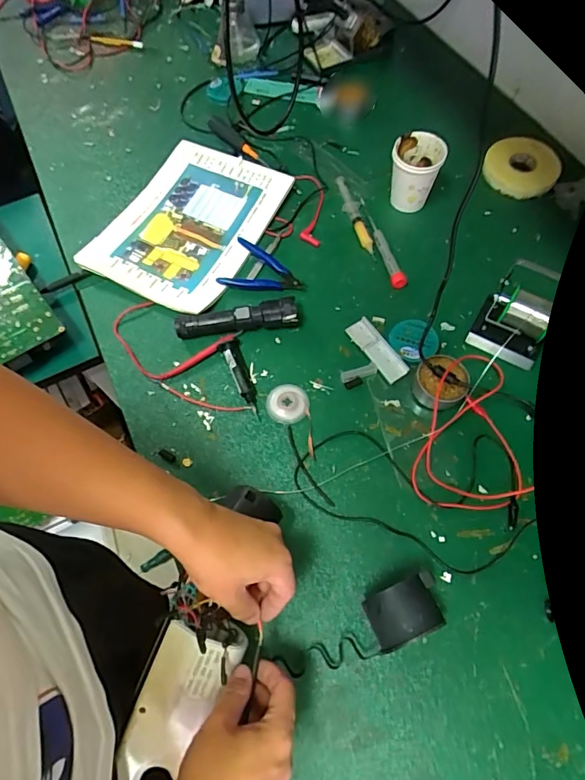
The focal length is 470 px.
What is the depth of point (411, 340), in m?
0.607
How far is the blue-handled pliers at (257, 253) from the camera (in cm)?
67.4
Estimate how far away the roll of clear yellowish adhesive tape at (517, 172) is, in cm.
74.6
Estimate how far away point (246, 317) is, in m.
0.613
